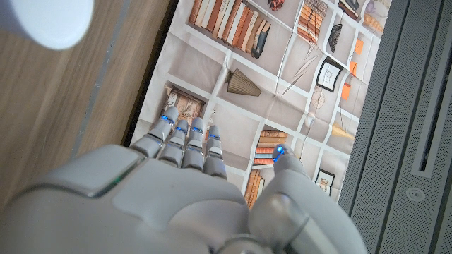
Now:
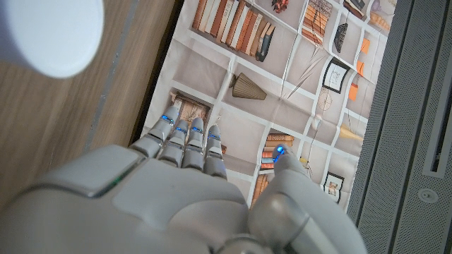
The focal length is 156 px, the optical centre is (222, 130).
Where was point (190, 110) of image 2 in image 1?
[185, 104]
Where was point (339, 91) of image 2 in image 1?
[332, 90]
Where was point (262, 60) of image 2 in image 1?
[257, 57]
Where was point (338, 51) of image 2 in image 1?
[332, 51]
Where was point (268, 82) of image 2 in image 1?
[263, 79]
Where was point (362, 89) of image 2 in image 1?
[355, 89]
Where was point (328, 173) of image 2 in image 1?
[320, 170]
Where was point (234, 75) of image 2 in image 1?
[230, 70]
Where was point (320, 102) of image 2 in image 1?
[314, 100]
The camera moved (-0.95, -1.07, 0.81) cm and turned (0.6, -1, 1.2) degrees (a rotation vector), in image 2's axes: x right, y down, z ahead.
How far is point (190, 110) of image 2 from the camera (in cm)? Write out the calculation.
Match in image 1: (185, 104)
Lens distortion: small
Corrected for the turn = (185, 104) rotated by (-0.6, 1, -1.2) degrees = (187, 107)
Shift in x = 187 − 190 = -3 px, too small to triangulate
Depth ≈ 48.6 cm
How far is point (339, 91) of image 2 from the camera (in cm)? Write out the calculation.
Match in image 1: (332, 90)
Lens distortion: small
Corrected for the turn = (332, 90) rotated by (-0.6, 1, -1.2) degrees = (335, 89)
Shift in x = 335 − 339 = -4 px, too small to triangulate
Depth ≈ 62.4 cm
